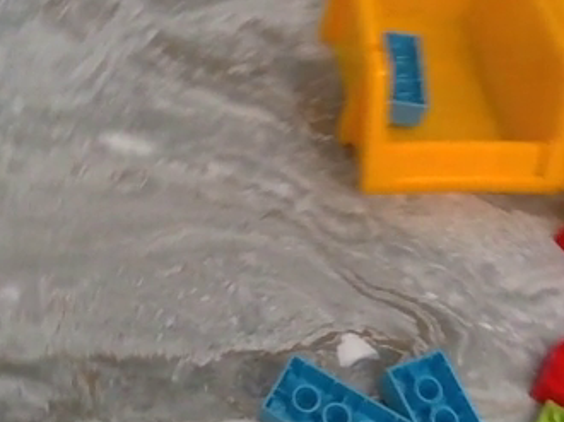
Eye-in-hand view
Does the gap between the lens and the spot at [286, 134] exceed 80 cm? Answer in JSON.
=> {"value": false}
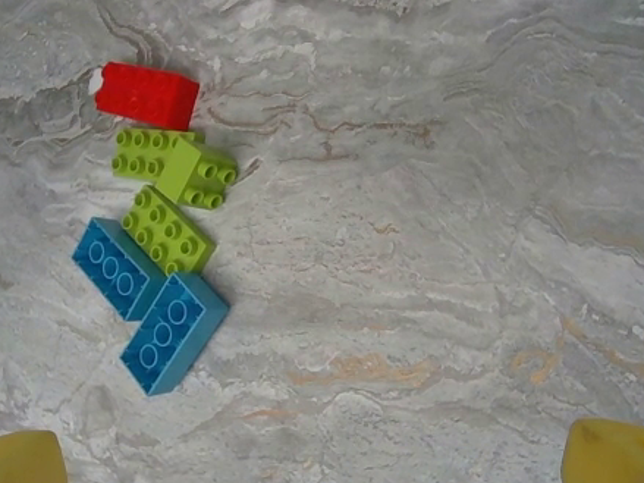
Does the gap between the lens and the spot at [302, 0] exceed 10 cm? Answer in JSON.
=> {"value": true}
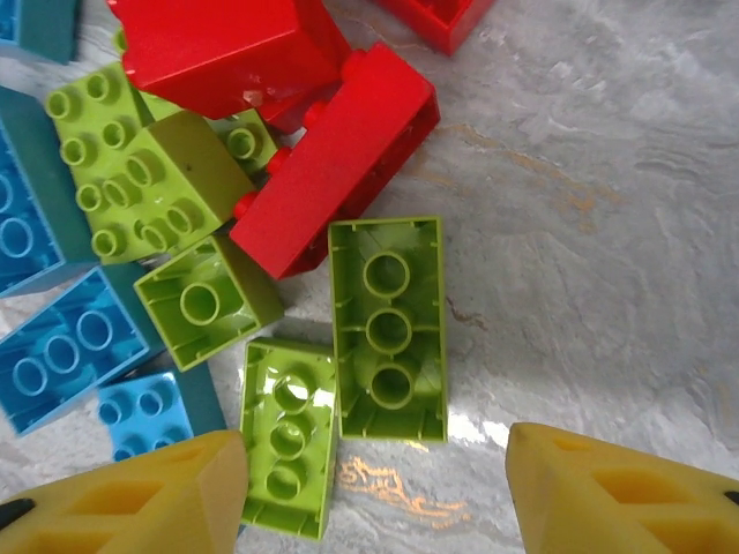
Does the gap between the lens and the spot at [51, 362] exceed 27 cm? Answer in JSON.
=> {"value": false}
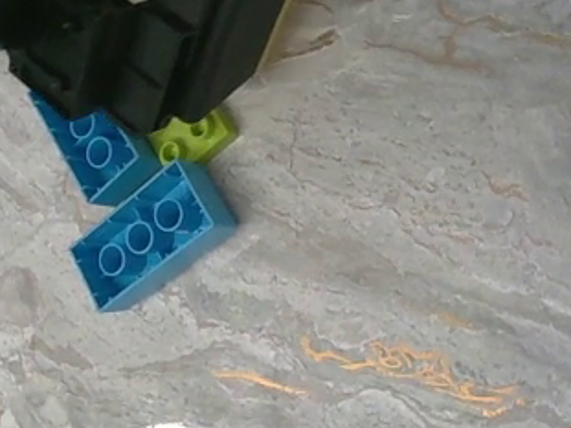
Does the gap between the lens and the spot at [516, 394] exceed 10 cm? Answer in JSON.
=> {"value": true}
